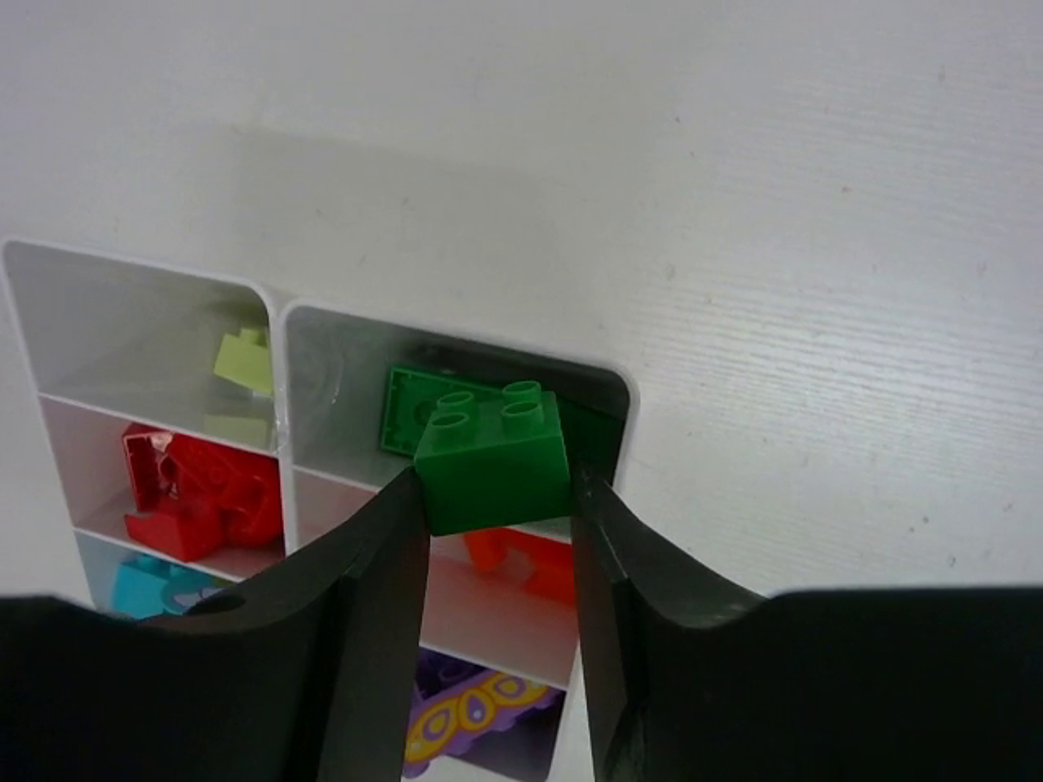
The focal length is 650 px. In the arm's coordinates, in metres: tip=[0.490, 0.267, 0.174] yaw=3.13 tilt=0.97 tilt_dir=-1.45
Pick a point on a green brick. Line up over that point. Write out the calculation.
Green brick: pixel (491, 463)
Where the gripper would land: (502, 478)
Error right in the image ~ 0.003 m
Error up in the image ~ 0.004 m
Image right, in the arm's axes = (cos(yaw), sin(yaw)) = (cos(3.13), sin(3.13)) = (-1.000, 0.012)
Image up, in the arm's axes = (-sin(yaw), cos(yaw)) = (-0.012, -1.000)
Move = error right * image right + error up * image up = 0.003 * (-1.000, 0.012) + 0.004 * (-0.012, -1.000) = (-0.003, -0.004) m
New position = tip + move = (0.490, 0.267) + (-0.003, -0.004) = (0.487, 0.263) m
Length of the move = sqrt((-0.003)**2 + (-0.004)**2) = 0.005 m
Lined up already (within 0.02 m)? 0.005 < 0.02, so yes
